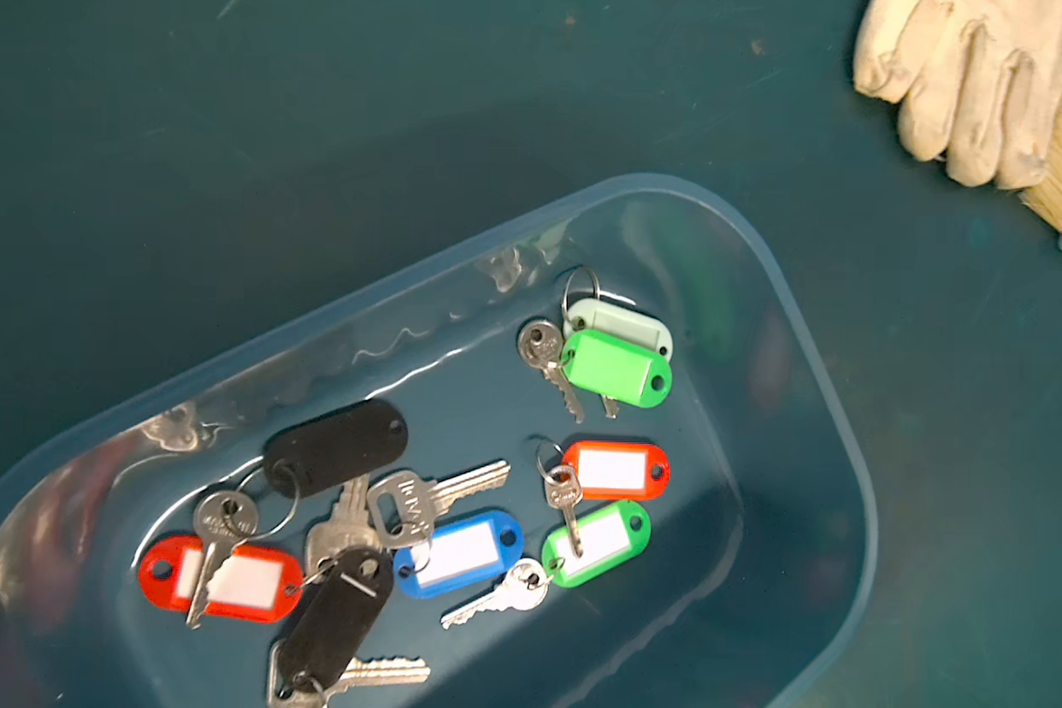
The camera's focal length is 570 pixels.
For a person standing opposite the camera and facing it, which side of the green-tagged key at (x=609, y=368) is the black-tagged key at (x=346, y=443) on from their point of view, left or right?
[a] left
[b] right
[b]
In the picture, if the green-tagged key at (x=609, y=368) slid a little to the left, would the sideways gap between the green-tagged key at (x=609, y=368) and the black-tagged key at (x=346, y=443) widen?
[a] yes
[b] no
[b]
